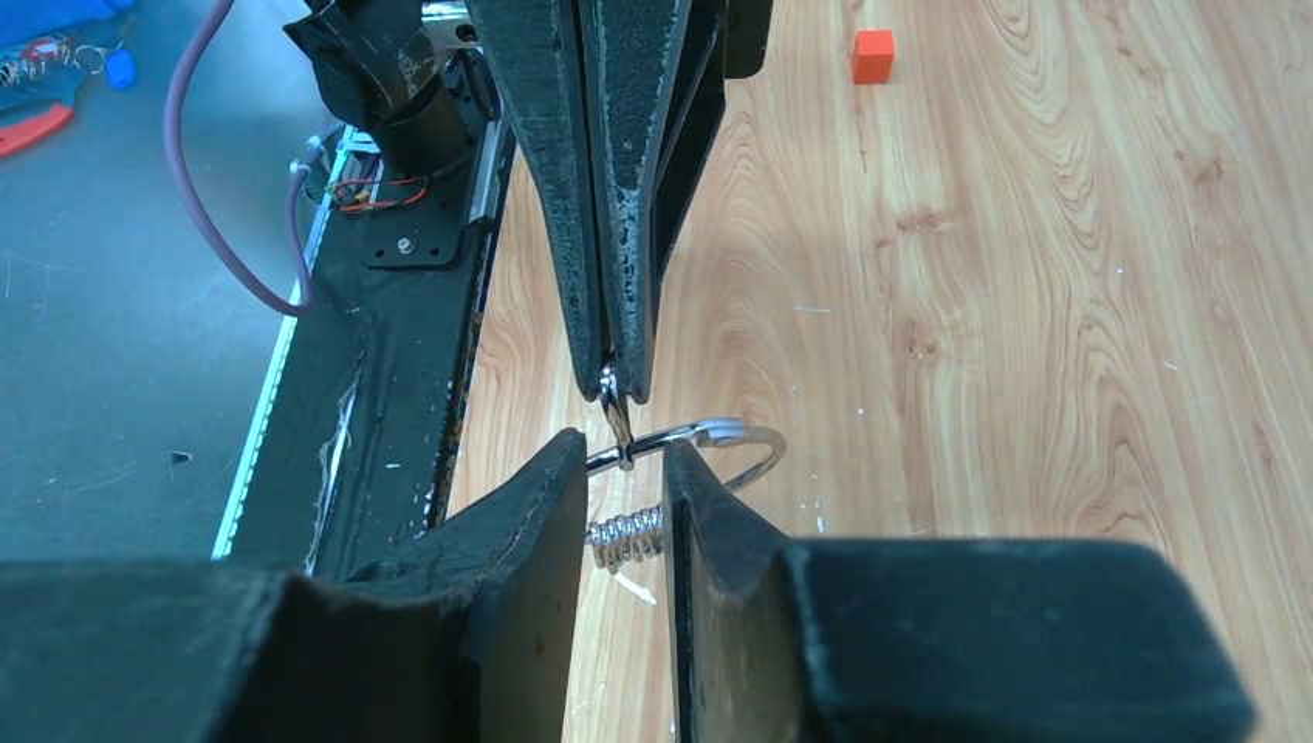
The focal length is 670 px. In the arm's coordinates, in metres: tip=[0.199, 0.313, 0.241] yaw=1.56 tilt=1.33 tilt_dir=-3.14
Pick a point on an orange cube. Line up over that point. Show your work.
Orange cube: at (872, 50)
Spot straight below the gripper: (623, 448)
Gap right in the picture ~ 0.148 m
Gap up in the picture ~ 0.356 m
Picture right, in the arm's axes = (cos(yaw), sin(yaw)) = (cos(1.56), sin(1.56)) = (0.011, 1.000)
Picture up, in the arm's axes = (-sin(yaw), cos(yaw)) = (-1.000, 0.011)
Move = gap right * picture right + gap up * picture up = 0.148 * (0.011, 1.000) + 0.356 * (-1.000, 0.011) = (-0.354, 0.152) m
New position = tip + move = (0.199, 0.313) + (-0.354, 0.152) = (-0.155, 0.465) m
Length of the move = sqrt((-0.354)**2 + 0.152**2) = 0.385 m
Lined up to begin with (within 0.02 m)? 0.385 >= 0.02, so no
